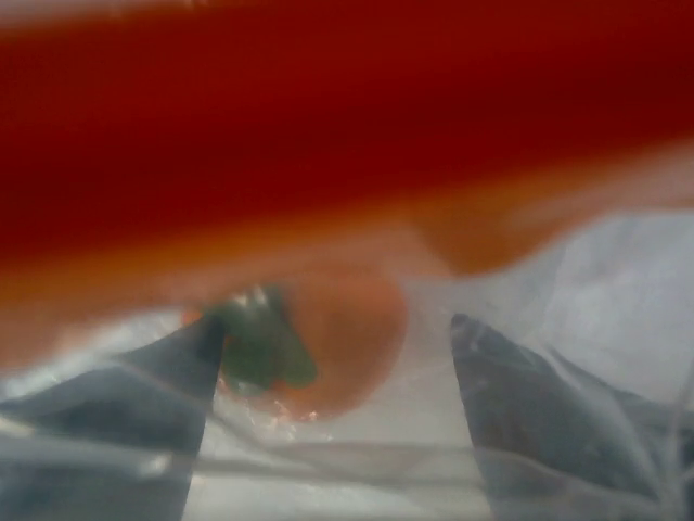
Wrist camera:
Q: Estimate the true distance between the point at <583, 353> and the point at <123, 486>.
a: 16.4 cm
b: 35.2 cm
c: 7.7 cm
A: a
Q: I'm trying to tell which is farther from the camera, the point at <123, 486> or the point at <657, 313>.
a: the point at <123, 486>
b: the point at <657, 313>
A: b
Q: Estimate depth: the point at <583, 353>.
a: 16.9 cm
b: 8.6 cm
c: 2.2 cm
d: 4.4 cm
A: a
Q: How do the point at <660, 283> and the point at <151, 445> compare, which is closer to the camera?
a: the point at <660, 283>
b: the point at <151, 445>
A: b
